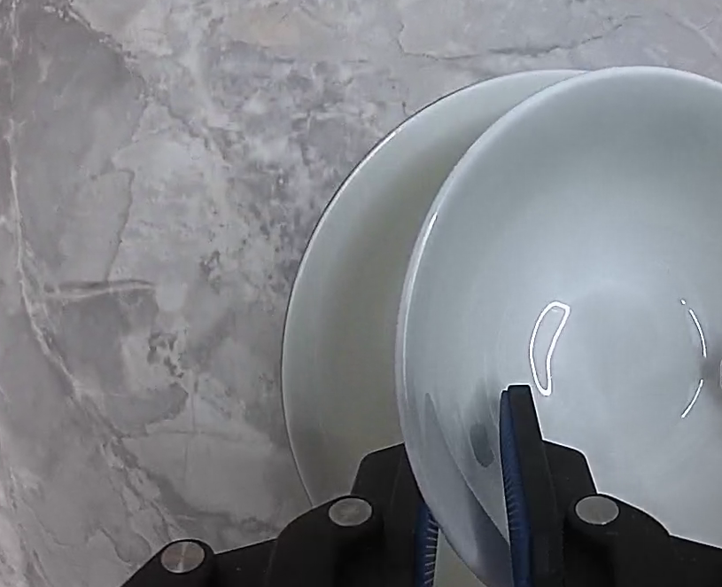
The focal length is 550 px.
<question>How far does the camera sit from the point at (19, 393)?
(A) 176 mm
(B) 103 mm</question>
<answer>A</answer>
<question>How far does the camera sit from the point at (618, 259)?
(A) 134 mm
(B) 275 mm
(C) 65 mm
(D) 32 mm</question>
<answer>A</answer>
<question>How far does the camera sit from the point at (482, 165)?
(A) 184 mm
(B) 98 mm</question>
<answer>B</answer>
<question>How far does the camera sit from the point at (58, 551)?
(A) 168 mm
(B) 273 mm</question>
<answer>A</answer>
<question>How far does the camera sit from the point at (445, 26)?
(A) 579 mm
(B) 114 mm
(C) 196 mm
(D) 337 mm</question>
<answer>C</answer>
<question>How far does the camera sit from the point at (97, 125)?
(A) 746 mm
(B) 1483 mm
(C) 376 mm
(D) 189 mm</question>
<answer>D</answer>
